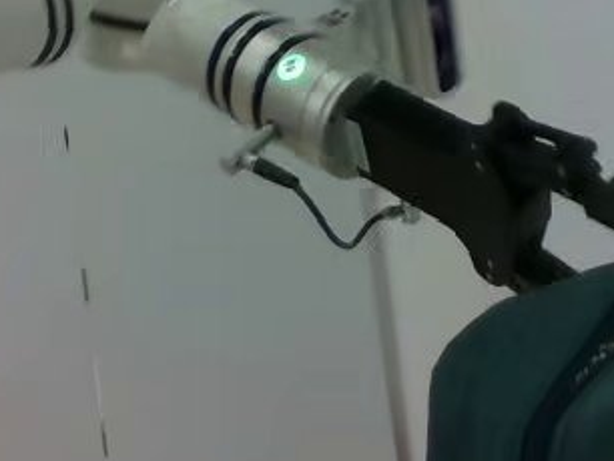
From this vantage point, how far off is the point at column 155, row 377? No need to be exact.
Its depth is about 5 feet.
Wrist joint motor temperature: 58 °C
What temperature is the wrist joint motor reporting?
58 °C
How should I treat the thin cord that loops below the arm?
Gently, without pulling or snagging it.
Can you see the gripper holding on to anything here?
No, nothing can clearly be seen in its grip.
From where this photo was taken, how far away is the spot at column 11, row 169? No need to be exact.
Somewhere near 5 feet.
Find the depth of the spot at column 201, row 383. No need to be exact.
About 5 feet from the camera.
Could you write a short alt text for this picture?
A silver and black robot arm with a short dark cable reaches across a pale background, with something dark teal in the lower right corner.
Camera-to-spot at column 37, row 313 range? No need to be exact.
5 feet, roughly.
